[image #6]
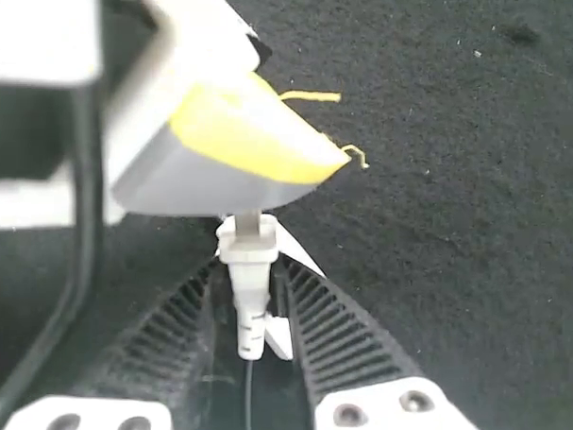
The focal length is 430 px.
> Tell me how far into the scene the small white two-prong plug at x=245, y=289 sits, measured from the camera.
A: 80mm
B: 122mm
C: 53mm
B: 122mm
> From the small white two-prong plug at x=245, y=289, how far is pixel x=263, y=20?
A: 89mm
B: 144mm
B: 144mm
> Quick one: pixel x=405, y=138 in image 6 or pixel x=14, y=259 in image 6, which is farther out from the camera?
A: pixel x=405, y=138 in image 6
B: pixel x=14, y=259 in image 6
A: pixel x=405, y=138 in image 6
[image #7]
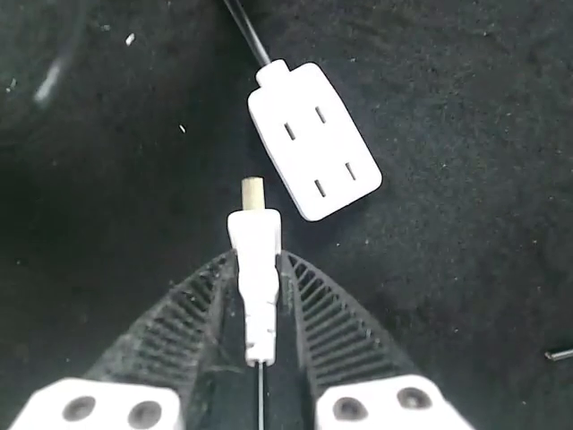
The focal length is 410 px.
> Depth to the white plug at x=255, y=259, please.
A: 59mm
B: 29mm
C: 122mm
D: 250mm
C: 122mm
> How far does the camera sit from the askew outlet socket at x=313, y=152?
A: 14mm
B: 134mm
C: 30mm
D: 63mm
B: 134mm
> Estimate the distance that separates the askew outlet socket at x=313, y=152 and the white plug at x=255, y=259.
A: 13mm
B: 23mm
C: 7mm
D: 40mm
D: 40mm
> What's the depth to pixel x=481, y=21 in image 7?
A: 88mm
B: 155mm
B: 155mm
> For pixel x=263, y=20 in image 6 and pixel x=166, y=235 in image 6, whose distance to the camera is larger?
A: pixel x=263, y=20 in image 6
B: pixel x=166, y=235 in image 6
A: pixel x=263, y=20 in image 6
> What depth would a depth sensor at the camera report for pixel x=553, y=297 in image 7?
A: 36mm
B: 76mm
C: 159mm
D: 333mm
C: 159mm
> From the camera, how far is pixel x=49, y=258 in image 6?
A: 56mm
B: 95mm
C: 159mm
C: 159mm
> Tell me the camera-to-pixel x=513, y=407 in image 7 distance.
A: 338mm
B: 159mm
B: 159mm
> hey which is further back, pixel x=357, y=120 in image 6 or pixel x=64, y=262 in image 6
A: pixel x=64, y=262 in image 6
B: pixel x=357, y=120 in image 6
B: pixel x=357, y=120 in image 6
